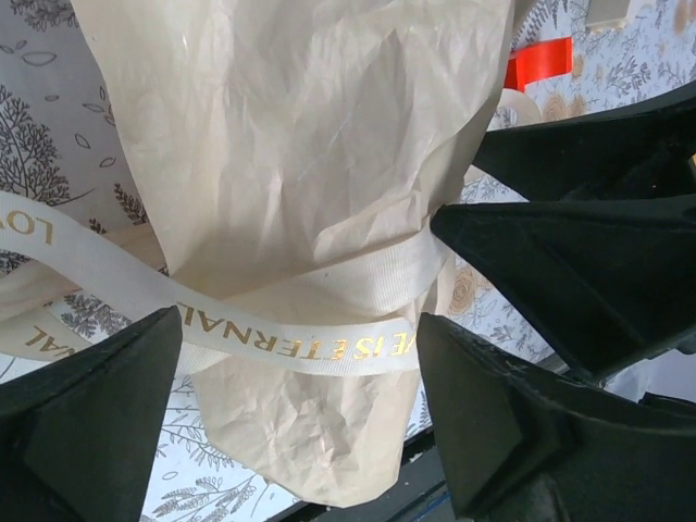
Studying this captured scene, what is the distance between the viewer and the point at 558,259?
163mm

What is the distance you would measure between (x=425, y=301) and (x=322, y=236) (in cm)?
5.4

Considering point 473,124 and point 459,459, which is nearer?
point 459,459

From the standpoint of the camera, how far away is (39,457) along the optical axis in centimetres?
6.6

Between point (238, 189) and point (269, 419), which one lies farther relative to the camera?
point (269, 419)

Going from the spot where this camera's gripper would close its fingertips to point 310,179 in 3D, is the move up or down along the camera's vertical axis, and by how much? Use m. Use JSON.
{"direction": "up", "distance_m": 0.046}

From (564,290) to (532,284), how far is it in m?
0.01

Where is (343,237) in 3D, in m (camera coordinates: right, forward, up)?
(-0.002, 0.158, 0.008)

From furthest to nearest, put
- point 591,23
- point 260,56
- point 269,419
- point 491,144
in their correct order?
point 591,23
point 491,144
point 269,419
point 260,56

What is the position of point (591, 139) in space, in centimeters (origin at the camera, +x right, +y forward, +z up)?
(10.3, 20.9, 5.2)

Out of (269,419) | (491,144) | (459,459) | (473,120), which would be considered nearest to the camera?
(459,459)

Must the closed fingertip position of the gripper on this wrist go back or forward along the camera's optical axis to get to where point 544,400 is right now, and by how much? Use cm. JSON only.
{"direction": "back", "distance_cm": 6.9}

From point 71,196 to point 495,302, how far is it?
338 millimetres

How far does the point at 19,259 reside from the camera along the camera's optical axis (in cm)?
16.9

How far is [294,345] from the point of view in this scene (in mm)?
158

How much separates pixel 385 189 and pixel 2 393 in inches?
4.63

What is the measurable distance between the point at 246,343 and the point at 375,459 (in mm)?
88

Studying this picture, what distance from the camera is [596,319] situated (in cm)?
16.9

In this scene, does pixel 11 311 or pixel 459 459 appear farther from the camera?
pixel 11 311

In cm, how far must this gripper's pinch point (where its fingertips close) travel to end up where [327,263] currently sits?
2.4

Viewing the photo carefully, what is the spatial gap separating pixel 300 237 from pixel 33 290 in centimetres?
11.2

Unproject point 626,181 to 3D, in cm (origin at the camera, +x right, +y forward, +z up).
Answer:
(12.1, 21.5, 3.5)

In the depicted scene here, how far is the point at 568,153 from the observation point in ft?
0.71

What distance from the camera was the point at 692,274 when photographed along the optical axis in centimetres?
14.8

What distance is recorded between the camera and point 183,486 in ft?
0.78

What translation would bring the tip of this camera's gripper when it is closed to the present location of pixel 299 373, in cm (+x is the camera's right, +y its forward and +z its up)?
(-0.3, 3.0, -2.3)

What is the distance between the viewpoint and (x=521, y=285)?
17.4cm
